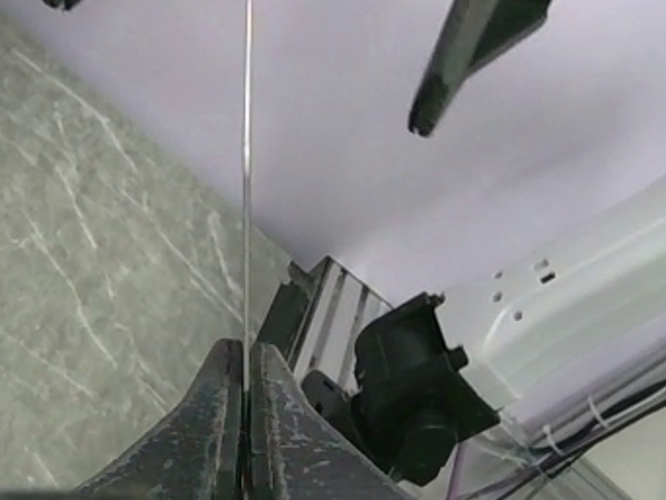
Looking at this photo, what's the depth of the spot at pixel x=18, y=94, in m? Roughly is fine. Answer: That's 0.60 m.
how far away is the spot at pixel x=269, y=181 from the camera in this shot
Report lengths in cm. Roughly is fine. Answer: Looks like 75 cm.
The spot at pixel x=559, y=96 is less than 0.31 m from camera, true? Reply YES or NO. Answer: NO
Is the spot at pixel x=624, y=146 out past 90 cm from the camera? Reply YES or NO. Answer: NO
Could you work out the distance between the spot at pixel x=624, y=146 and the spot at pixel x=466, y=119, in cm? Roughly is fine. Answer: Somewhere around 14 cm.
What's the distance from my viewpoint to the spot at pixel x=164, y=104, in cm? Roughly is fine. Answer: Depth: 72 cm.
